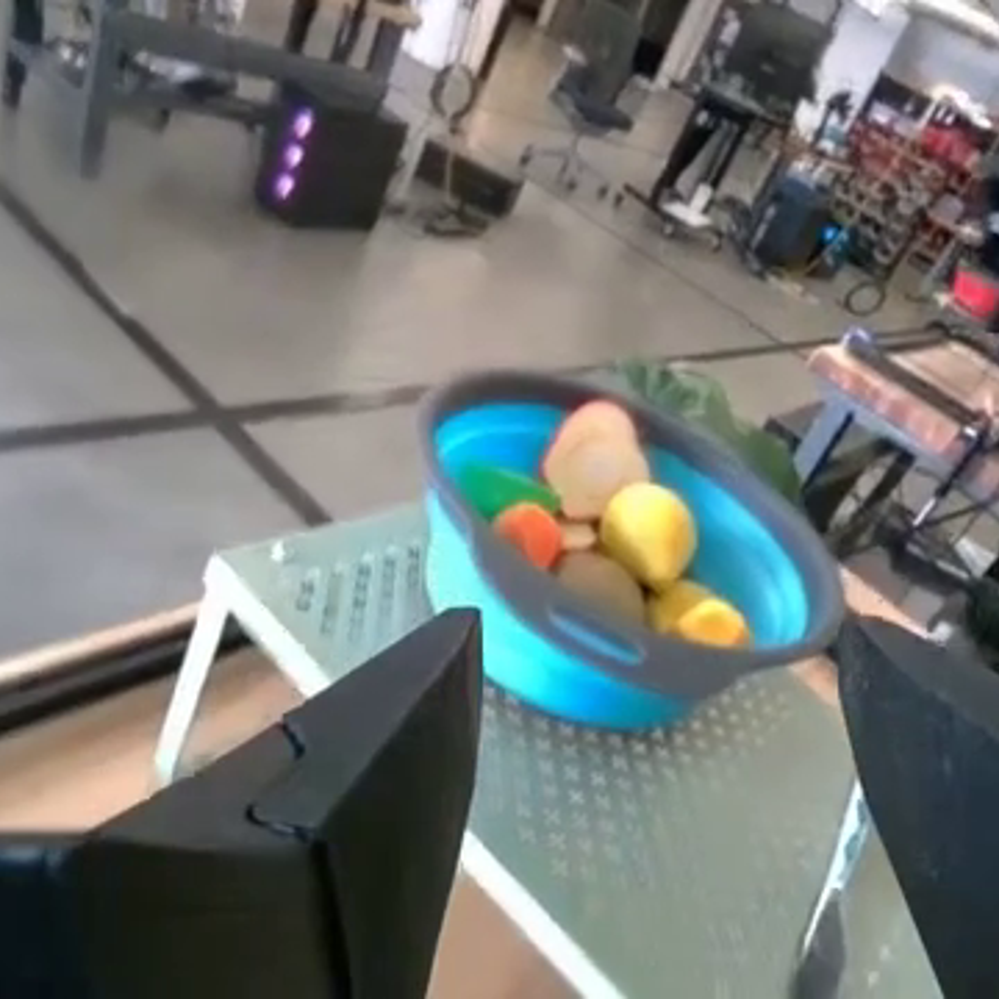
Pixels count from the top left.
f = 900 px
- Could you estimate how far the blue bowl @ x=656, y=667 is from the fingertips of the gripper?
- 0.183 metres
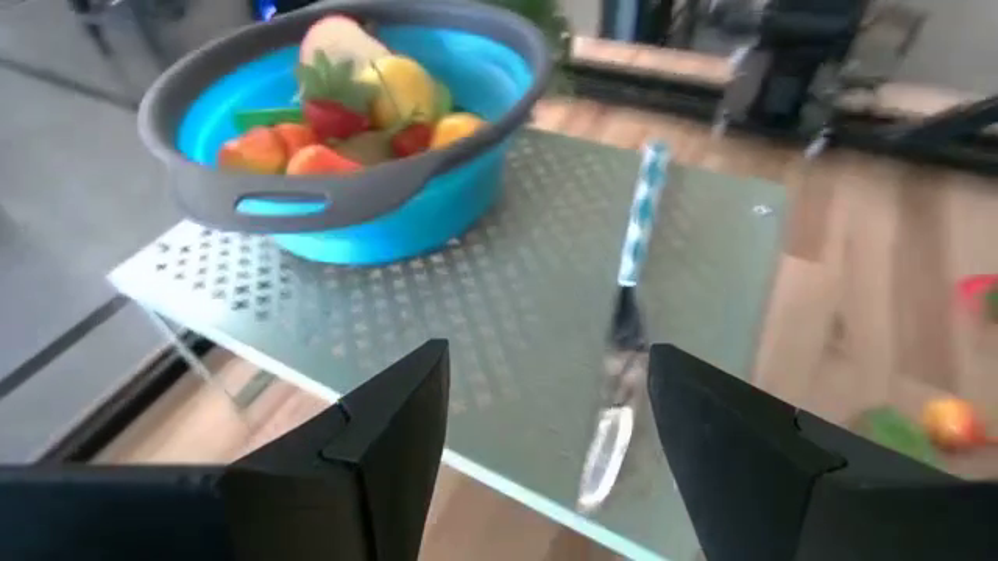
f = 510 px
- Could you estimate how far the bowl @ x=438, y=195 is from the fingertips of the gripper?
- 0.135 metres
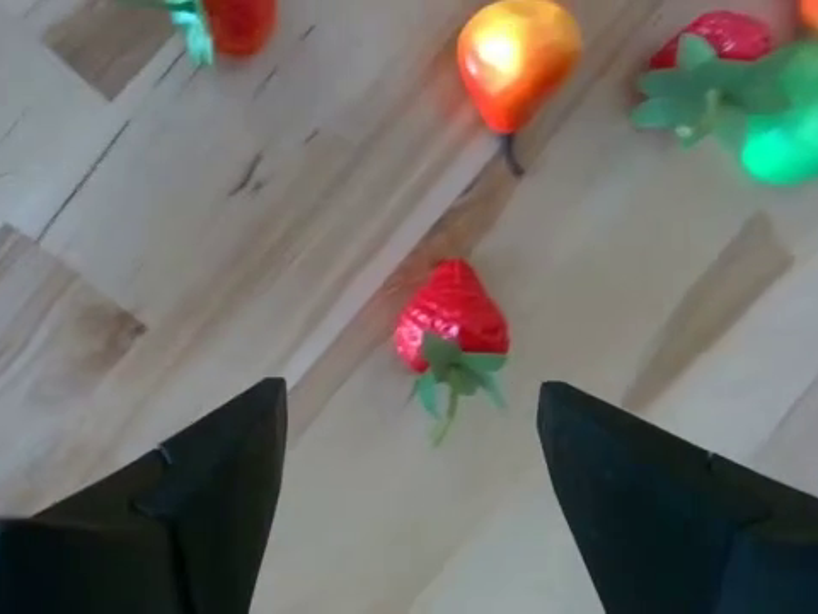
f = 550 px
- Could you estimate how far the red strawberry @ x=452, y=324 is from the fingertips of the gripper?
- 0.044 metres
